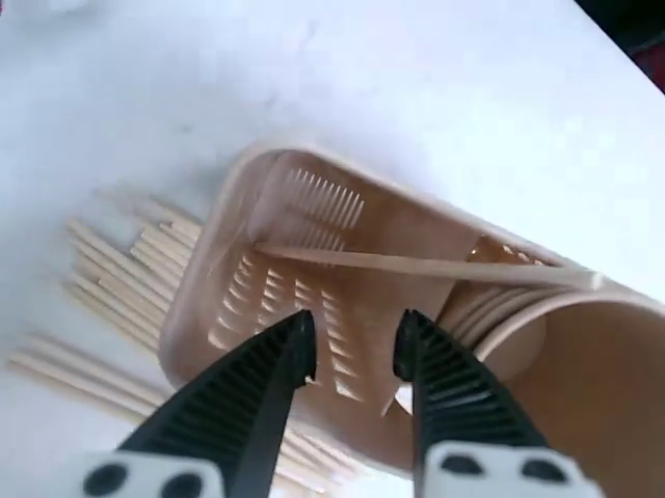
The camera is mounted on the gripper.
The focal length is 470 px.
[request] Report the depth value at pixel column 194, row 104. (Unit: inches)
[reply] around 12 in
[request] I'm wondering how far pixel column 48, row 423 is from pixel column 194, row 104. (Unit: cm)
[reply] around 21 cm
